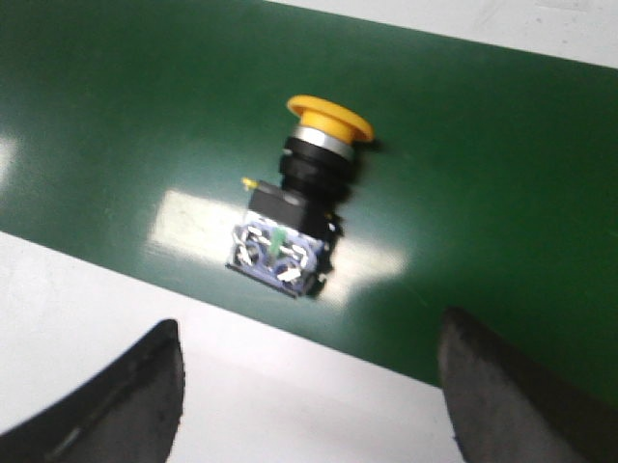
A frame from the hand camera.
The arm sets a ruler down so it separates the belt at (115, 115) from the button at (294, 217). Which side of the ruler is the button at (294, 217) on in the image, right or left? Answer: right
Of the button at (294, 217) or the belt at (115, 115), which would a right-moving sweep hit last? Answer: the button
